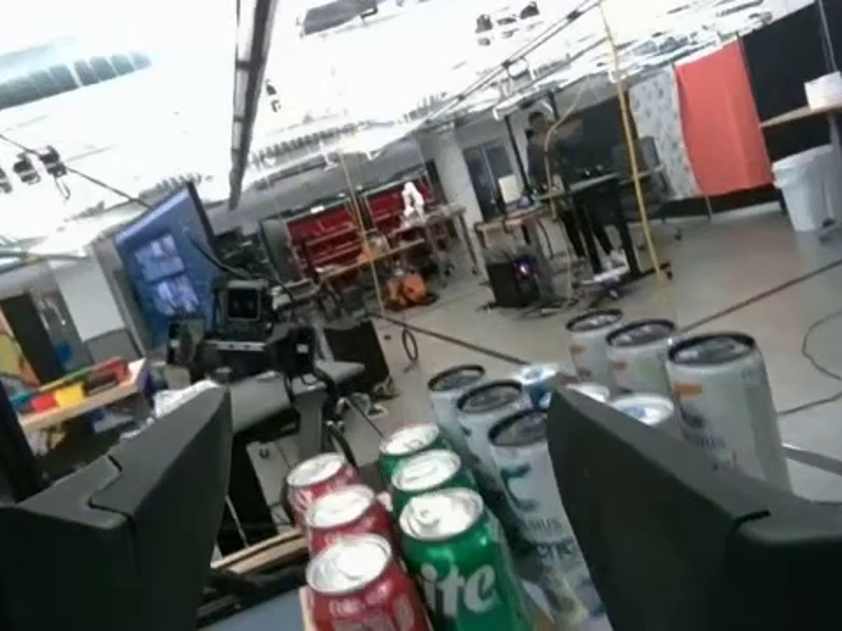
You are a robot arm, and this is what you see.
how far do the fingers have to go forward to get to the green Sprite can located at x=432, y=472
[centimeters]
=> In the pointing direction, the distance still to close between the jaws and the green Sprite can located at x=432, y=472 is 26.1 cm.
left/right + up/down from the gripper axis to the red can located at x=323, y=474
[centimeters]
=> The alignment correction needed for the red can located at x=323, y=474 in the gripper frame is 3.0 cm left and 24.5 cm down.
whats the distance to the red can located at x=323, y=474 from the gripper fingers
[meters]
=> Right now, the red can located at x=323, y=474 is 0.402 m from the gripper tips.
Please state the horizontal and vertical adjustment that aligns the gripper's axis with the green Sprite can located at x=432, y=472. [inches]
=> The alignment correction needed for the green Sprite can located at x=432, y=472 in the tool frame is 2.1 in right and 7.9 in down.
